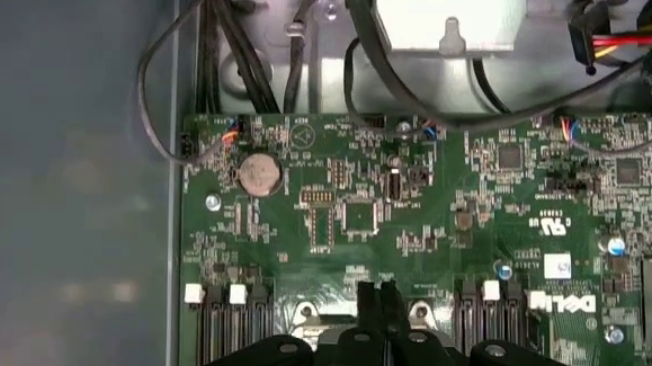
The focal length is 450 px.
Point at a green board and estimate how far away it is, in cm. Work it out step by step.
Position in the image: (353, 204)
Endpoints: (182, 233), (641, 266)
Size in the image = √((641 − 182)² + (266 − 233)²) = 460 px
Actual size ≈ 22.9 cm
Depth = focal length × actual size ÷ size in the image = 450 × 22.9 ÷ 460 = 22.4 cm
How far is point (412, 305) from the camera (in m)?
0.219
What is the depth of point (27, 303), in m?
0.125
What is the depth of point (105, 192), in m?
0.164
